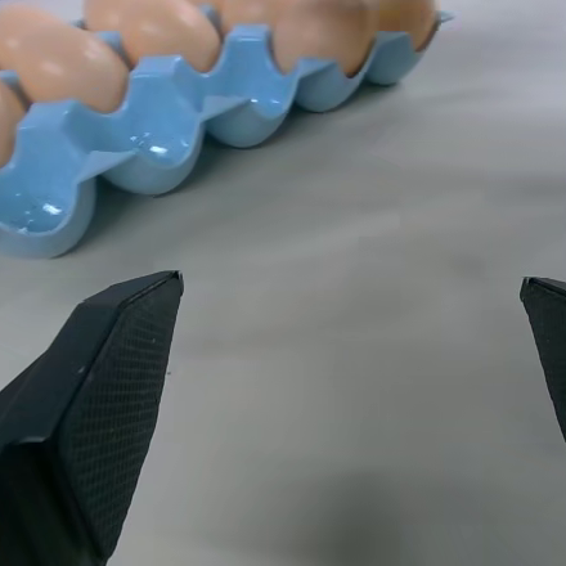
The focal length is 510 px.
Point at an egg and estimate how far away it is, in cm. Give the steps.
Pixel: (327, 25)
Edges: (274, 28), (375, 32)
Apparent size = sqrt((375 - 274)^2 + (32 - 28)^2) = 101 px
Real size: about 4.7 cm
Depth = focal length * real size / apparent size = 510 * 4.7 / 101 = 23.7 cm
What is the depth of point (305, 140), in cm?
24.8
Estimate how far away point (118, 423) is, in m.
0.070
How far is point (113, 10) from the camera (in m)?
0.237
